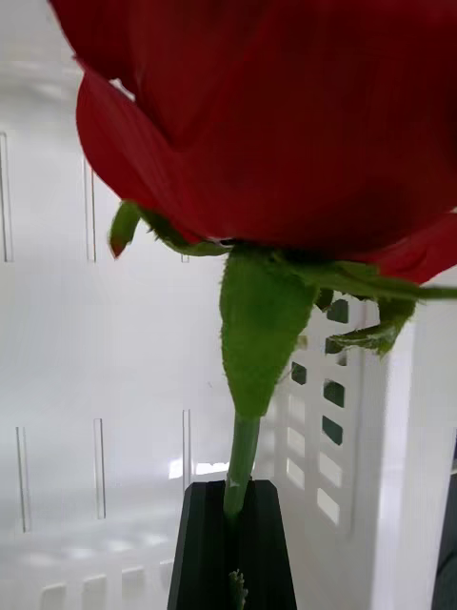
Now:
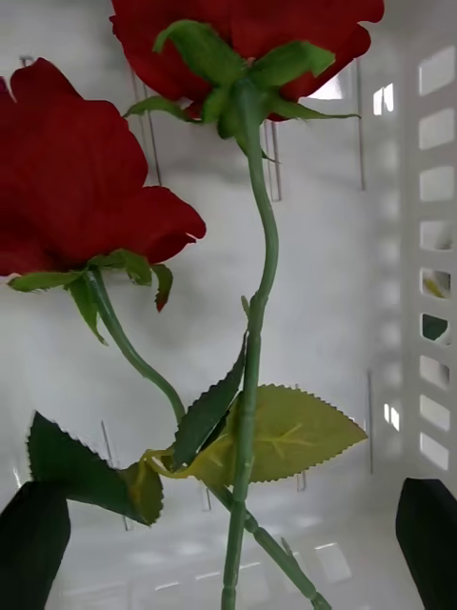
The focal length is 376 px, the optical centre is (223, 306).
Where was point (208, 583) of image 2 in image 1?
[92, 583]
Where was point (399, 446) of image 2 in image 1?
[271, 470]
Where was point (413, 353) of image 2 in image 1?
[284, 392]
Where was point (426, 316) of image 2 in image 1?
[293, 364]
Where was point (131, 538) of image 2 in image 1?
[27, 539]
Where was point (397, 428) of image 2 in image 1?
[270, 454]
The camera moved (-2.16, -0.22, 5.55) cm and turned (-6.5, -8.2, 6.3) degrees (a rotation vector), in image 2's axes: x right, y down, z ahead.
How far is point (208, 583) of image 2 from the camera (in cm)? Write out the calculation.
In image 1: (92, 583)
Lens distortion: too large to triangulate
Depth by eye ≈ 21.5 cm
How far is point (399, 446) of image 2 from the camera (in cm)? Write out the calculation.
In image 1: (271, 470)
Lens distortion: small
With the camera's turn undone = (271, 470) rotated by (6.5, 8.2, -6.3) degrees = (339, 417)
Disparity in x = 339 − 399 = -60 px
Pixels from centre = 339 − 223 = 116 px
Depth = (focal length × move right − pixels from centre × move ahead) ÷ disparity = (376 × (-2.16) − 116 × 5.55) ÷ (-60) = (-812.16 − 643.8) ÷ (-60) = -1455.96 ÷ (-60) = 24.3 cm
